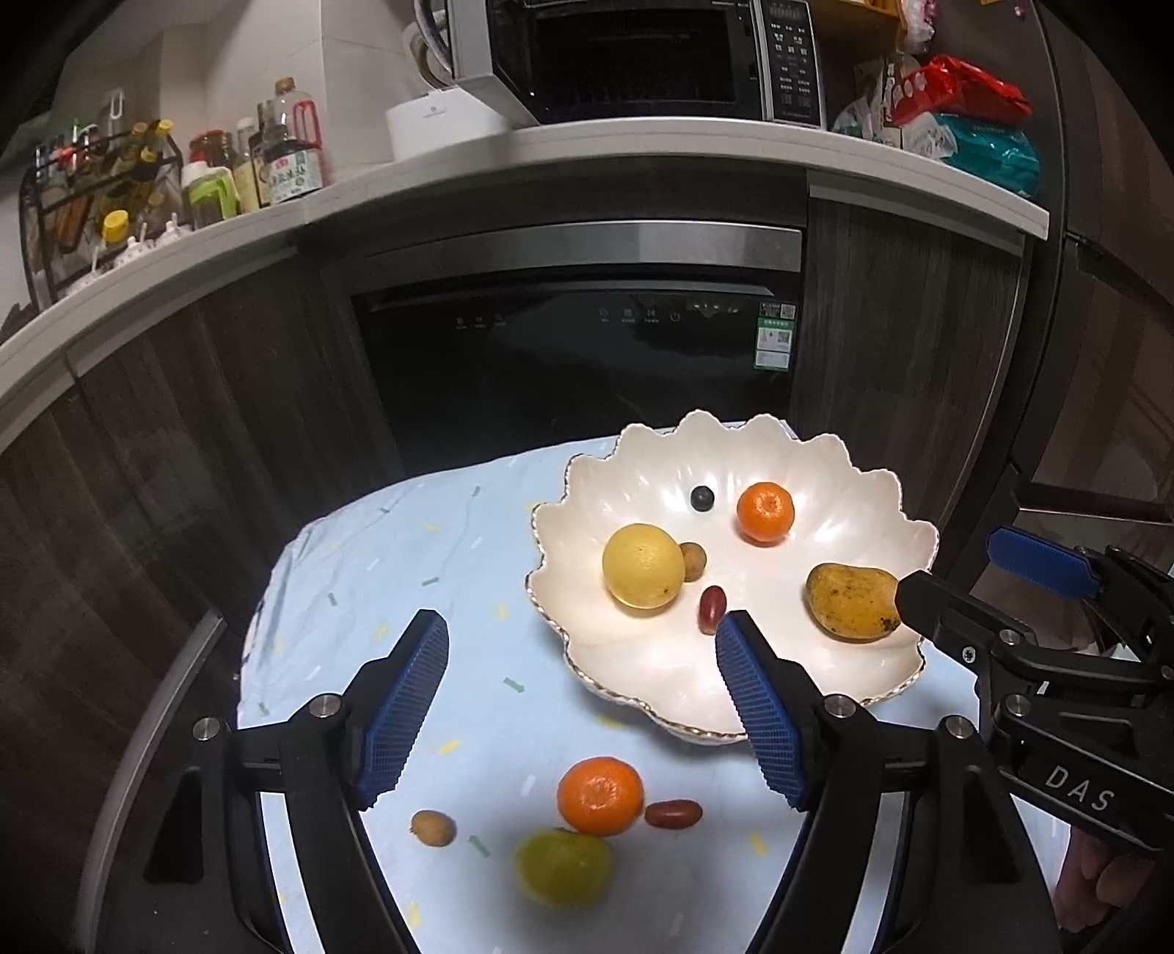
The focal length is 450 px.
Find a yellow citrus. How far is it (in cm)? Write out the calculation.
Location: (642, 565)
Edge pixels: (643, 524), (643, 612)
Apparent size = 612 - 524 = 88 px
Physical size ≈ 5.8 cm
Depth = focal length · physical size / apparent size = 450 · 5.8 / 88 = 29.7 cm
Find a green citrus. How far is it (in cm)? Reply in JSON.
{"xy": [563, 865], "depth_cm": 15.5}
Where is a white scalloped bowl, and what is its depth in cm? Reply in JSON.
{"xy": [817, 656], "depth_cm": 25.9}
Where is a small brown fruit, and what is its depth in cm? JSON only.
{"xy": [434, 828], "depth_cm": 18.7}
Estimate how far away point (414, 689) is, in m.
0.088
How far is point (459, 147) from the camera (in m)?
0.365
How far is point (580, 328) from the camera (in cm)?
52.1
